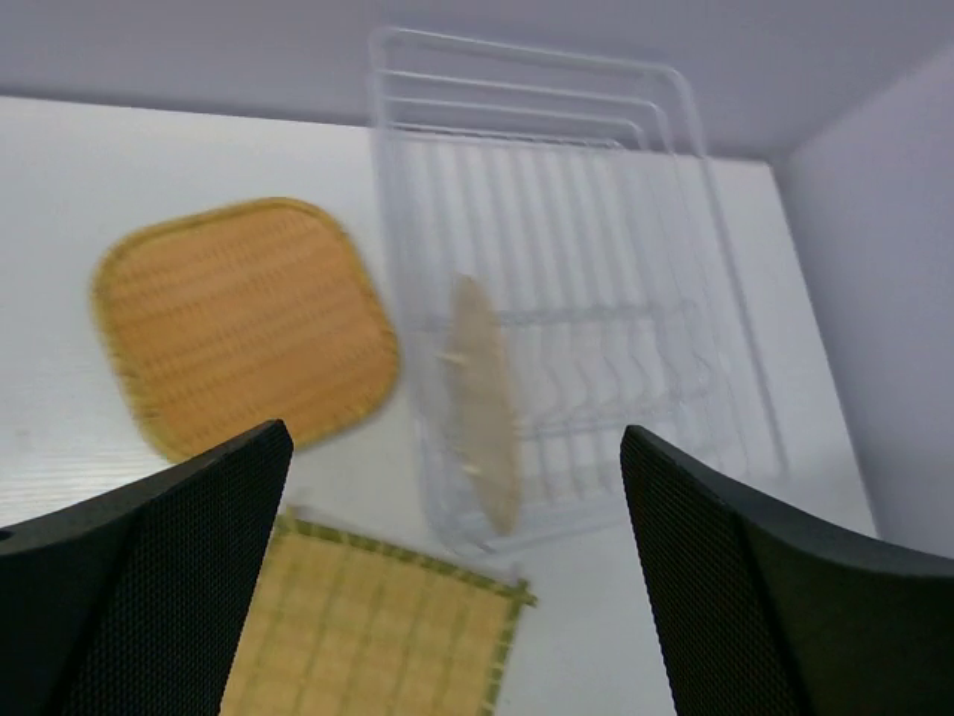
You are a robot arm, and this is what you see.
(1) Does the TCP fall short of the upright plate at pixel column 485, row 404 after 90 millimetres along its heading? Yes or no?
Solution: Yes.
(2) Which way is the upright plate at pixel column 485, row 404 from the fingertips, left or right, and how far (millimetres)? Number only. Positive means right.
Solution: +10
